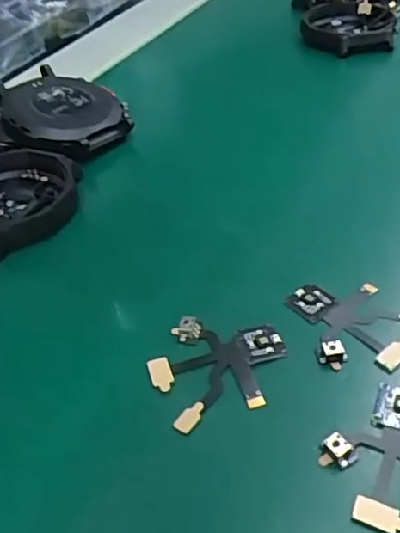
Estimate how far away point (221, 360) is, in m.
0.142
